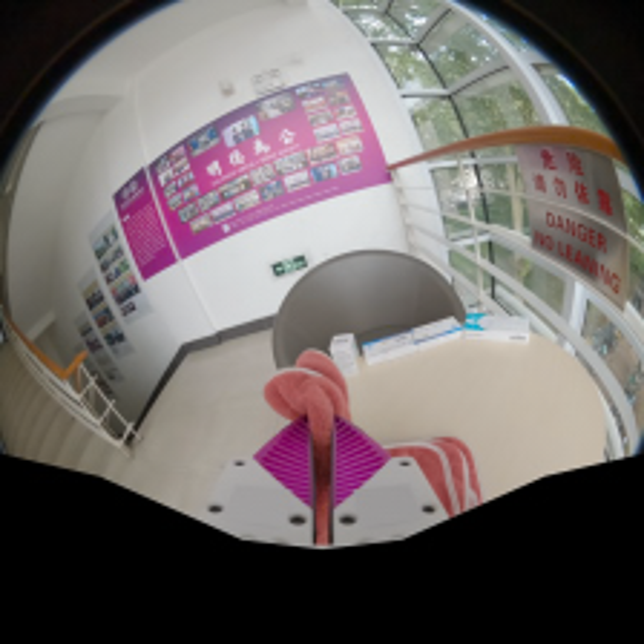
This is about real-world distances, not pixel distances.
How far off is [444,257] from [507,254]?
72.3 centimetres

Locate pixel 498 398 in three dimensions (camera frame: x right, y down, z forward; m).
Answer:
(0.289, 0.126, 0.322)

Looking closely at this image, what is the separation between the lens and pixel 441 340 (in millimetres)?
485

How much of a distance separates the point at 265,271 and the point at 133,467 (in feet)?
7.279

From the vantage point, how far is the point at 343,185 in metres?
1.926

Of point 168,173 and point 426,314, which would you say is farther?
point 168,173

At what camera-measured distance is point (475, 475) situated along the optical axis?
0.703 ft

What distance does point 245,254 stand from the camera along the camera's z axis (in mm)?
2266

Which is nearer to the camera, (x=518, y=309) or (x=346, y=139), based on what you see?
(x=346, y=139)

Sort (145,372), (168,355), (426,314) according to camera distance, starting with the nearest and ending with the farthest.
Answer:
(426,314), (168,355), (145,372)

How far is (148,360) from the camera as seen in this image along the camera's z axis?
2993 millimetres

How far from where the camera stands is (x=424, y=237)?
207.5 centimetres

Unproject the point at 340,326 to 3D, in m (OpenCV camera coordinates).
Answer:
(0.081, 0.023, 1.115)

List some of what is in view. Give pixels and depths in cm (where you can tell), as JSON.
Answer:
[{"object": "curved grey partition", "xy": [352, 294], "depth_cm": 111.4}, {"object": "long magenta poster board", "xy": [254, 159], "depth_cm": 180.1}, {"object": "pale floor", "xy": [202, 432], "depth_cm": 156.8}, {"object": "railing", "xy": [495, 179], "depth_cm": 163.6}, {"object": "white wall", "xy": [102, 145]}]

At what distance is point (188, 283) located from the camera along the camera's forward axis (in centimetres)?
240.7

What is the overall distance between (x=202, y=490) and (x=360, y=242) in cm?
228.5

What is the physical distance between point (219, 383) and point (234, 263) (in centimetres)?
115.0

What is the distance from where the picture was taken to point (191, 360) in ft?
8.658
